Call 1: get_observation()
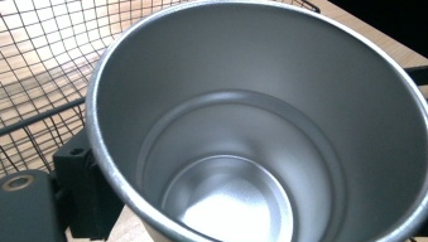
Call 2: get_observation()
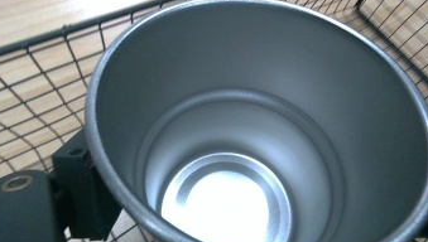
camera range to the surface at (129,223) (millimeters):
157
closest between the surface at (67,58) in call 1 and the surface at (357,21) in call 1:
surface at (67,58) in call 1
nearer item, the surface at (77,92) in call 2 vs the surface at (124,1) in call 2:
surface at (77,92) in call 2
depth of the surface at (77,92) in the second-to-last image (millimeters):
285
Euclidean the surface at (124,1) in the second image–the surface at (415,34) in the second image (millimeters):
273
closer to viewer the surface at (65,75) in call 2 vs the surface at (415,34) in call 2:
surface at (65,75) in call 2
